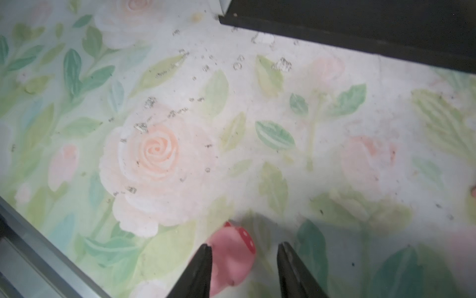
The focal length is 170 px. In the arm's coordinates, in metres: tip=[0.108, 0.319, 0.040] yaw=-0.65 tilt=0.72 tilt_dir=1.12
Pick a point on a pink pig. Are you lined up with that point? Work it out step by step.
Pink pig: at (229, 255)
Where the gripper would land if it went straight down: (244, 244)
Gap right in the image ≈ -0.009 m
Gap up in the image ≈ -0.005 m
Image right, in the arm's axes = (cos(yaw), sin(yaw)) = (cos(-0.65), sin(-0.65)) = (0.796, -0.605)
Image up, in the arm's axes = (-sin(yaw), cos(yaw)) = (0.605, 0.796)
Move = gap right × image right + gap up × image up = -0.009 × (0.796, -0.605) + (-0.005) × (0.605, 0.796) = (-0.010, 0.001) m
New position = tip + move = (0.108, 0.319) + (-0.010, 0.001) = (0.098, 0.320) m
Distance to move = √((-0.010)² + 0.001²) = 0.010 m
Lined up (within 0.02 m)? 0.010 < 0.02, so yes
